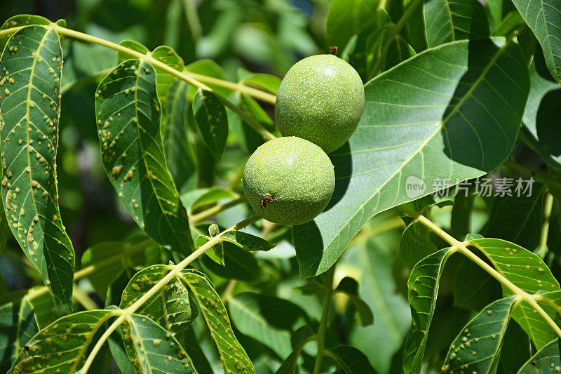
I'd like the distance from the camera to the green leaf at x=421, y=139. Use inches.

15.3 in

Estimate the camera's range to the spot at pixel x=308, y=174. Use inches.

13.6 in

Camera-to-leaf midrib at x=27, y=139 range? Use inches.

14.5 in

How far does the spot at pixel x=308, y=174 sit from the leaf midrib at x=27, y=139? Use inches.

5.1 in

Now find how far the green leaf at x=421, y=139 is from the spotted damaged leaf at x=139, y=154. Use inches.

5.3 in

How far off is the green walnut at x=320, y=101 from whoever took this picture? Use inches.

14.1 in

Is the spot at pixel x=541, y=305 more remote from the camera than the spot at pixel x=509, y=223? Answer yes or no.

no

